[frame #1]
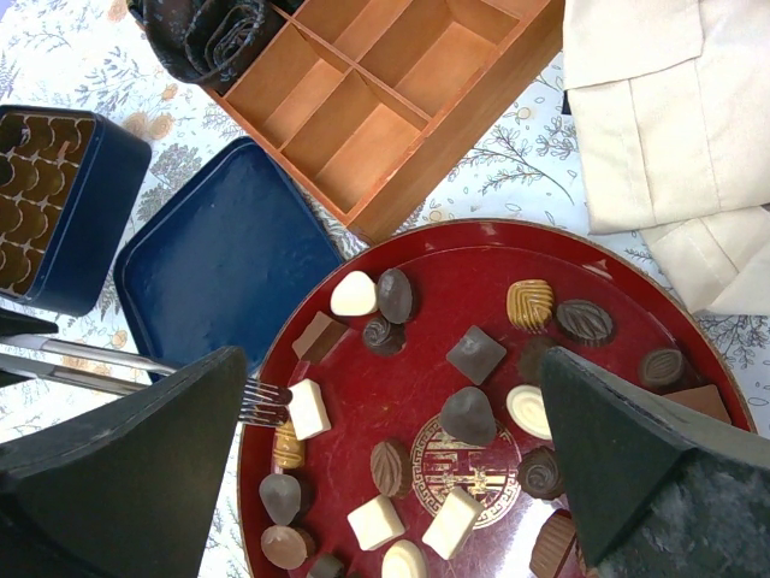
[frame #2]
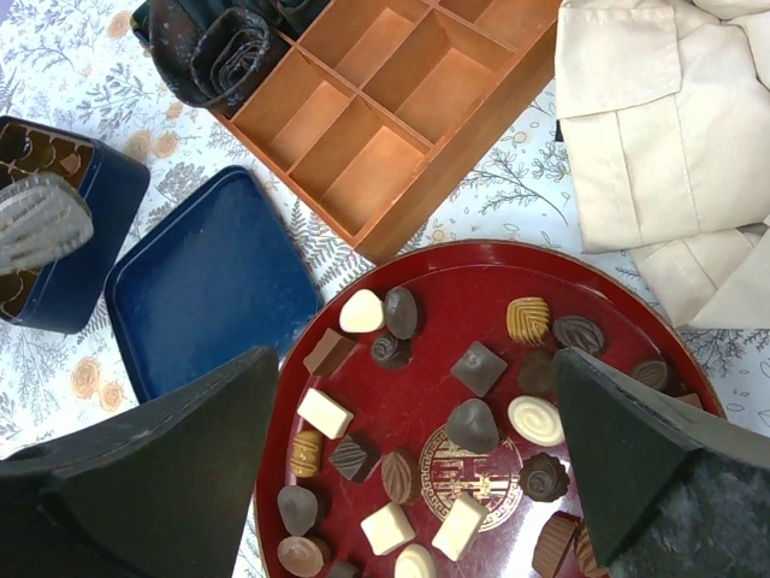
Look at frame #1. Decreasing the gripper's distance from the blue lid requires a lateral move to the left.
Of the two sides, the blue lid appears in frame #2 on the left.
